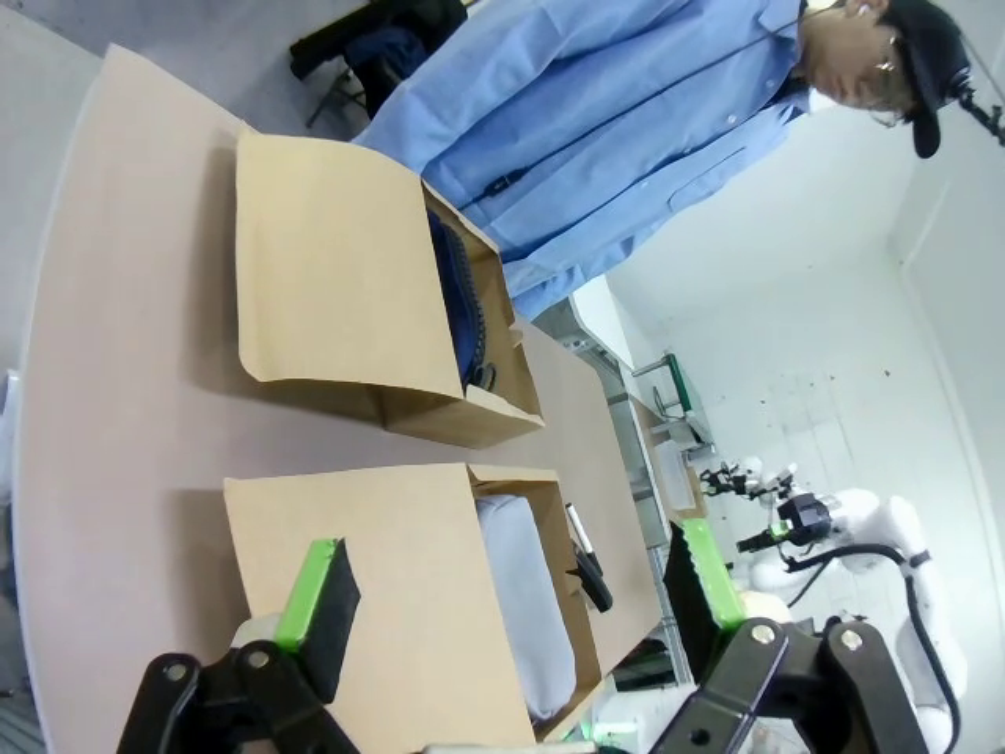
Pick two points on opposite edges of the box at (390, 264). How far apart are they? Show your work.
Actual size: about 24.4 cm
Opposite edges: (387, 428), (392, 161)
Size in pixels = sqrt((392 - 387)^2 + (428 - 161)^2) = 267 px
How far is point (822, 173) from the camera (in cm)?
249.8
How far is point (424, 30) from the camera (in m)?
1.881
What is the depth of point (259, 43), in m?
1.849
